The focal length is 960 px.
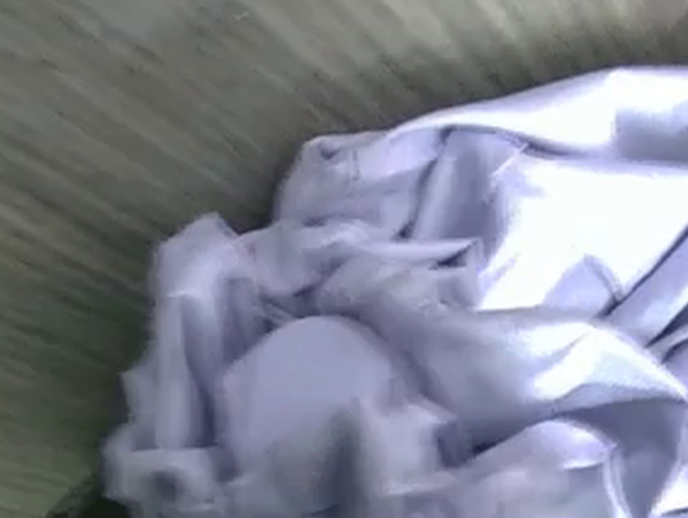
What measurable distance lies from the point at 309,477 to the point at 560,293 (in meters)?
0.05

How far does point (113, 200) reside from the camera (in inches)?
4.66

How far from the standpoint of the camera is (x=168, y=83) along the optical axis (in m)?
0.11

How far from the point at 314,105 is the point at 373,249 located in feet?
0.07

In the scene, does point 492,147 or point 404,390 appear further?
point 492,147

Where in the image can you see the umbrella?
(497, 402)

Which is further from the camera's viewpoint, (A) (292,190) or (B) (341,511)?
(A) (292,190)

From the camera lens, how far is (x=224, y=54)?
0.381ft

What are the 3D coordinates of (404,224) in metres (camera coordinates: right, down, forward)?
(0.008, -0.004, 0.134)

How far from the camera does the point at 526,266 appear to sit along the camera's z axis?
134 millimetres

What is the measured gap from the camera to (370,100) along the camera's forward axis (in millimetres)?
134

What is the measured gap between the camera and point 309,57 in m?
0.12

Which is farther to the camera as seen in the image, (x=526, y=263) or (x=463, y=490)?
(x=526, y=263)

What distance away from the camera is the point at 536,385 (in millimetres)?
120

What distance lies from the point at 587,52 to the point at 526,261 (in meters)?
0.04

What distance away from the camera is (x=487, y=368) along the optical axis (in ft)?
0.39

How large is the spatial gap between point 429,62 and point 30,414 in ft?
0.24

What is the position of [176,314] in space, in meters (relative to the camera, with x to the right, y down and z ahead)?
(-0.020, 0.007, 0.114)
